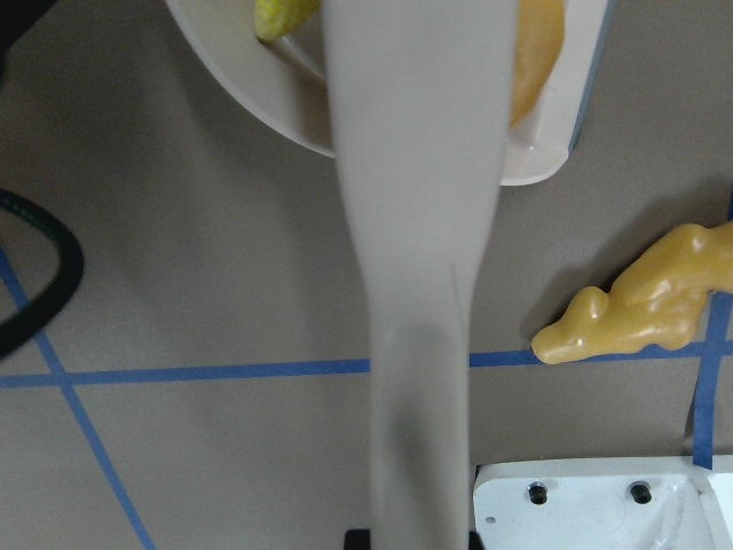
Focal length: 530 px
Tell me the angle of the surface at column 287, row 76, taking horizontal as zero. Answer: 67°
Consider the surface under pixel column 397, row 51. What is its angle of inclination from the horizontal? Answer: 27°
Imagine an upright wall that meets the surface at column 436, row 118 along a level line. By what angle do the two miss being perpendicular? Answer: 25°
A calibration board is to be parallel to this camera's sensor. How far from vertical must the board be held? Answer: 61°
